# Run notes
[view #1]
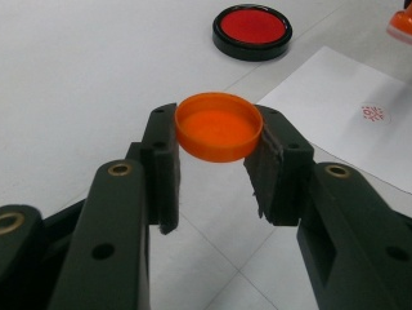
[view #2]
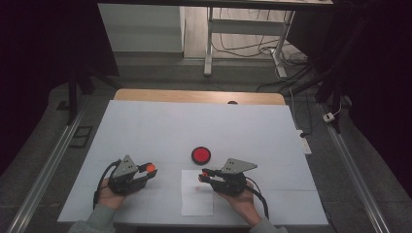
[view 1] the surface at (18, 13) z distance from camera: 0.267 m
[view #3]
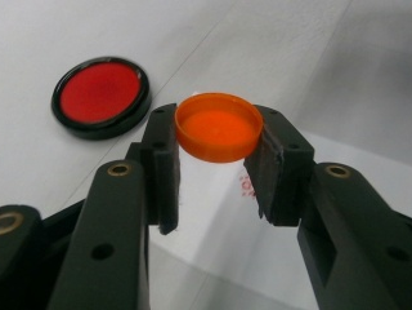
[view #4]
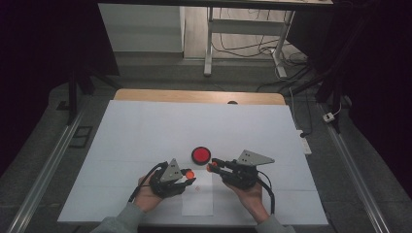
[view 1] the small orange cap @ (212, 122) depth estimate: 0.085 m
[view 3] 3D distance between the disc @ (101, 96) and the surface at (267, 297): 0.158 m
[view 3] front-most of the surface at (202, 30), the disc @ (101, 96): The disc @ (101, 96)
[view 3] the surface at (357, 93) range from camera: 0.196 m
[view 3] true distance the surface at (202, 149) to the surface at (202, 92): 0.137 m
